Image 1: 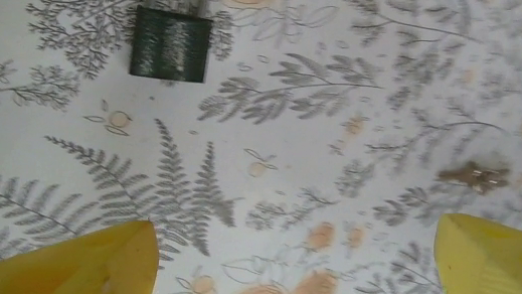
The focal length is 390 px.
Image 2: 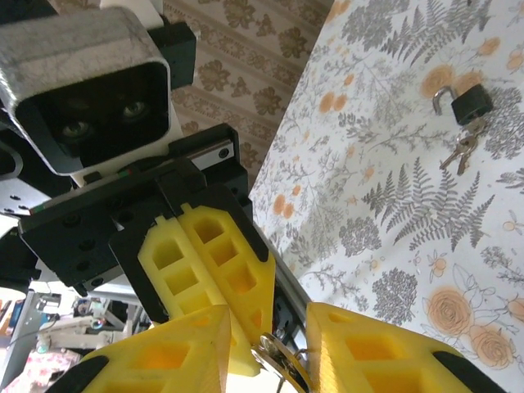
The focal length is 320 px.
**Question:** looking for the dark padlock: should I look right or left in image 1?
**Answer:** Left

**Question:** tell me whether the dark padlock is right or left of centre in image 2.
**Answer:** Right

